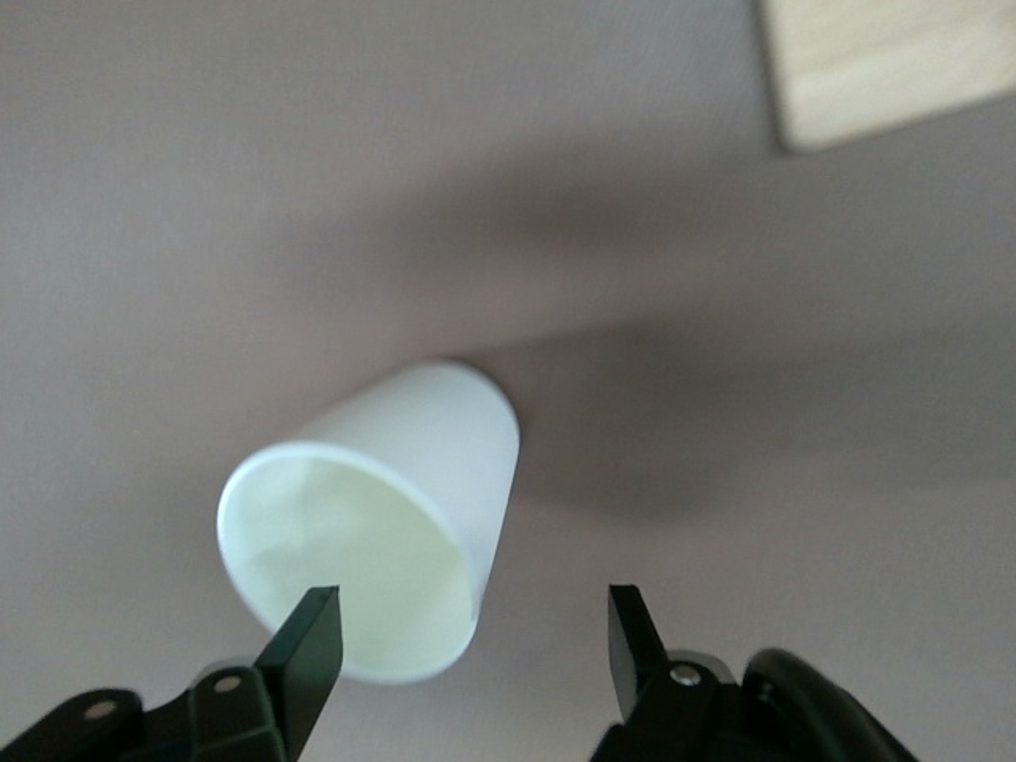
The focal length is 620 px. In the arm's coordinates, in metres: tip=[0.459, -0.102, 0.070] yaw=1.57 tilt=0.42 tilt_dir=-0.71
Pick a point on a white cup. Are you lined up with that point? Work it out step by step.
White cup: pixel (378, 504)
Spot straight below the gripper: (471, 607)
Offset right in the picture ≈ -0.049 m
Offset up in the picture ≈ -0.005 m (measured parallel to the ground, though from here the point appears above the landing spot)
Picture right, in the arm's axes = (cos(yaw), sin(yaw)) = (cos(1.57), sin(1.57)) = (0.001, 1.000)
Picture up, in the arm's axes = (-sin(yaw), cos(yaw)) = (-1.000, 0.001)
Move = offset right × picture right + offset up × picture up = -0.049 × (0.001, 1.000) + (-0.005) × (-1.000, 0.001) = (0.005, -0.049) m
Goal = tip + move = (0.459, -0.102) + (0.005, -0.049) = (0.464, -0.151) m
Length of the move = √(0.005² + (-0.049)²) = 0.049 m
Lined up (within 0.02 m)? 0.049 ≥ 0.02, so no
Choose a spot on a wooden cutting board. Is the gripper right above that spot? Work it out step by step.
Wooden cutting board: pixel (862, 67)
Spot straight below the gripper: (471, 607)
Offset right in the picture ≈ 0.082 m
Offset up in the picture ≈ 0.130 m
Picture right, in the arm's axes = (cos(yaw), sin(yaw)) = (cos(1.57), sin(1.57)) = (0.001, 1.000)
Picture up, in the arm's axes = (-sin(yaw), cos(yaw)) = (-1.000, 0.001)
Move = offset right × picture right + offset up × picture up = 0.082 × (0.001, 1.000) + 0.130 × (-1.000, 0.001) = (-0.130, 0.082) m
Goal = tip + move = (0.459, -0.102) + (-0.130, 0.082) = (0.329, -0.020) m
Length of the move = √((-0.130)² + 0.082²) = 0.154 m
Lined up (within 0.02 m)? 0.154 ≥ 0.02, so no
